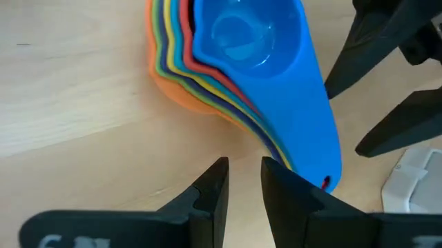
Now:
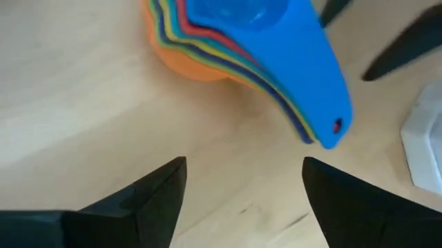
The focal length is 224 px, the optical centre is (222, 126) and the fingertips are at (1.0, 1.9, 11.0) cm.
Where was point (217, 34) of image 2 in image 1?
[221, 76]
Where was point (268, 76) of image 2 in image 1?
[263, 123]
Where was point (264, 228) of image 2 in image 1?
out of view
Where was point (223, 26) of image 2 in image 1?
[228, 68]
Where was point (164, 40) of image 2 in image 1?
[163, 68]
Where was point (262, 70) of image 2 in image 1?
[259, 116]
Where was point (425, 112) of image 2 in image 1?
[406, 177]
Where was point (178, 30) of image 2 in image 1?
[180, 63]
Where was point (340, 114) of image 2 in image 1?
[330, 172]
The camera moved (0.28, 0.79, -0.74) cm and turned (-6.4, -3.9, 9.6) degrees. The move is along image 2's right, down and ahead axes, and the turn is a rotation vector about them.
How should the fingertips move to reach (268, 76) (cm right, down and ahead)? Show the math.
Match in image 1: (263, 123)
Lens distortion: small
With the camera's turn undone = (263, 123) rotated by (6.4, 3.9, -9.6) degrees = (276, 89)
Shift in y = 89 - 76 = 13 px
Pixels from centre = 89 - 126 = -37 px
Depth = (focal length · move down - pixels from centre · move ahead) / shift = (224 · 0.79 - (-37) · (-0.74)) / 13 = (176.96 - 27.38) / 13 = 149.58 / 13 = 11.5 cm
Right of the camera = (x - centre x) · depth / focal length = (268 - 222) · 11.5 / 224 = 2.4 cm
Down from the camera = (y - centre y) · depth / focal length = (76 - 126) · 11.5 / 224 = -2.6 cm
Offset = (right, down, depth) - fingertips = (2.4, -2.6, 11.5) - (1.0, 1.9, 11.0) = (1.4, -4.5, 0.5) cm
Would closing now pinch that exact spot? no
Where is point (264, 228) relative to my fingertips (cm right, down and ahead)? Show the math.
Match in image 1: out of view, so can't triangulate
Estimated depth ≈ 18.7 cm
Right of the camera = (x - centre x) · depth / focal length = (264 - 222) · 18.7 / 224 = 3.5 cm
Down from the camera = (y - centre y) · depth / focal length = (228 - 126) · 18.7 / 224 = 8.5 cm
Offset = (right, down, depth) - fingertips = (3.5, 8.5, 18.7) - (1.0, 1.9, 11.0) = (2.5, 6.6, 7.7) cm
Would closing now pinch that exact spot? no
